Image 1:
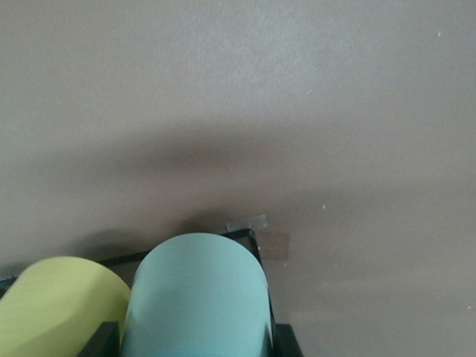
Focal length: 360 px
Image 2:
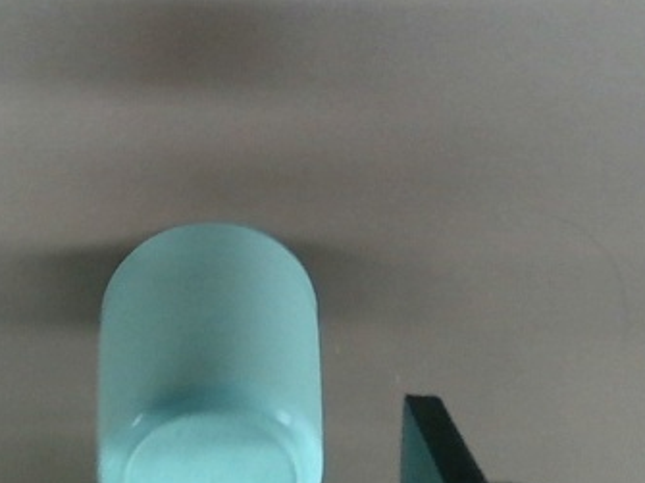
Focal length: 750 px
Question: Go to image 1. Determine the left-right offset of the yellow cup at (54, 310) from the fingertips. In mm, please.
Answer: 68 to the left

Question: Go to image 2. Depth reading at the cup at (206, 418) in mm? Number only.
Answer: 170

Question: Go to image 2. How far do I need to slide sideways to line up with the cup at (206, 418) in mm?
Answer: 3 to the right

